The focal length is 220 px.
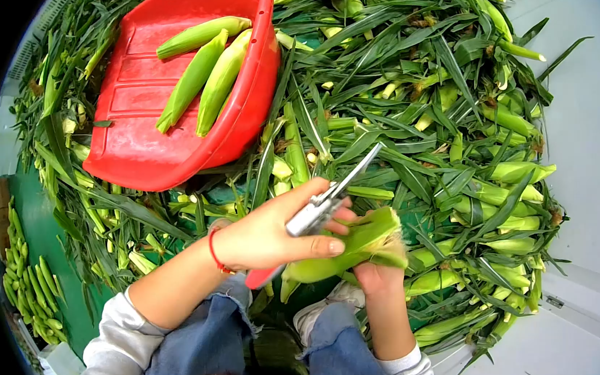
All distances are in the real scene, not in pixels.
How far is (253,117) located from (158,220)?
12.22 inches

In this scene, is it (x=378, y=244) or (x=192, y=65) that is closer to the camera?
(x=378, y=244)

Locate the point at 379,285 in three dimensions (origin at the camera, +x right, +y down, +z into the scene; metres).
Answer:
(0.103, 0.131, 0.265)

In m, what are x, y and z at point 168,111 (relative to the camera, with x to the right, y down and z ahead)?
(-0.273, -0.156, 0.381)

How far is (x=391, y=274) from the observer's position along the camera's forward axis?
263 millimetres

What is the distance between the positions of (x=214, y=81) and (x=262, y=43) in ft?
0.546

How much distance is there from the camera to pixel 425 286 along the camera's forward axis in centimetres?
48.7

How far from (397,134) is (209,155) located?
14.57 inches

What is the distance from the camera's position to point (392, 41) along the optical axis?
344mm

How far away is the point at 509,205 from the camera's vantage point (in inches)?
14.93

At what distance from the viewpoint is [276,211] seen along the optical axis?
0.199 m

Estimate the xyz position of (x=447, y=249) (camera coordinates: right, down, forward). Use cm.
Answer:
(39.9, 16.9, 49.9)

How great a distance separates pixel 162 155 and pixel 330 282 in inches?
20.84

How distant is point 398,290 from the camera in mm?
260

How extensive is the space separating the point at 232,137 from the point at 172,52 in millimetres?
305

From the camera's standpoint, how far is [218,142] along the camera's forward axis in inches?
10.43

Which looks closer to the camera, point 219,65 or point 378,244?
point 378,244

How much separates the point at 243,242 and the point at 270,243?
0.081ft

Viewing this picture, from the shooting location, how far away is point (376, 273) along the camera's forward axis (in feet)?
0.893

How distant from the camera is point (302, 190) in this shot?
21.5 cm
